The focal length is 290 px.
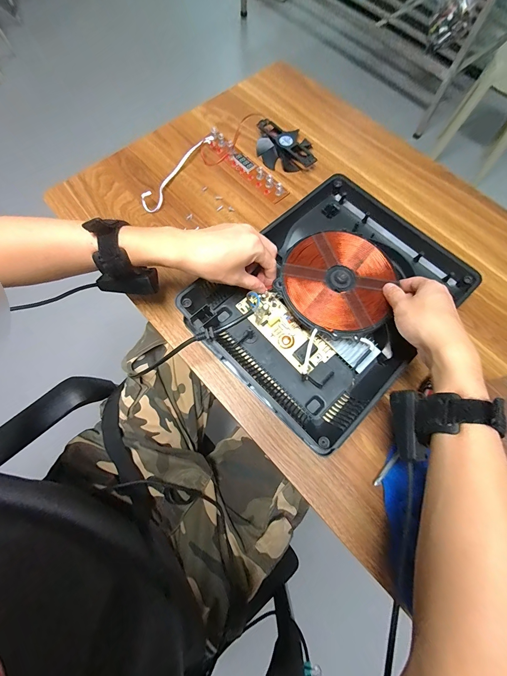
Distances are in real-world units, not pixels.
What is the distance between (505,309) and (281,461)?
0.425 meters

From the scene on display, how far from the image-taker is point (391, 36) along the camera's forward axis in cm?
152.5

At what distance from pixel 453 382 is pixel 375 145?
52.0 centimetres

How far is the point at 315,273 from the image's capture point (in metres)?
0.392

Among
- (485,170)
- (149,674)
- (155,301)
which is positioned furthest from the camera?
(485,170)

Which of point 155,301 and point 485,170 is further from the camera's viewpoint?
point 485,170

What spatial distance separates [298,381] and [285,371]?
0.072 ft

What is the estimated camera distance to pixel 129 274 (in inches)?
14.07

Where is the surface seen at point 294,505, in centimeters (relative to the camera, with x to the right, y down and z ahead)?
(7.3, 30.1, 51.9)

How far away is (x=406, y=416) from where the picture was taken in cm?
30.0

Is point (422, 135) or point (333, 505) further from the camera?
point (422, 135)

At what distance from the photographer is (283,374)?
0.388 m

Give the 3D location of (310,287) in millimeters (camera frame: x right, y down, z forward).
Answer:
(76, -68, 385)

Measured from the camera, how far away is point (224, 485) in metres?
0.500

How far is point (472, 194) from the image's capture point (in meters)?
0.534

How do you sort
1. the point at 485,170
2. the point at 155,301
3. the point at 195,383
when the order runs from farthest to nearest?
the point at 485,170 > the point at 195,383 > the point at 155,301

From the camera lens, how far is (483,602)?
0.589 ft

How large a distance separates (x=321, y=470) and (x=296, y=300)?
21.9 cm

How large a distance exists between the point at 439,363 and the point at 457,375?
0.020m

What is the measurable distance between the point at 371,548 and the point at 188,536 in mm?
265

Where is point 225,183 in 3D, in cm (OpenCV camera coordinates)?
(-5.0, -28.0, 52.5)

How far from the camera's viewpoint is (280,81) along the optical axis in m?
0.619

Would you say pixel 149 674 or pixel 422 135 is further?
pixel 422 135
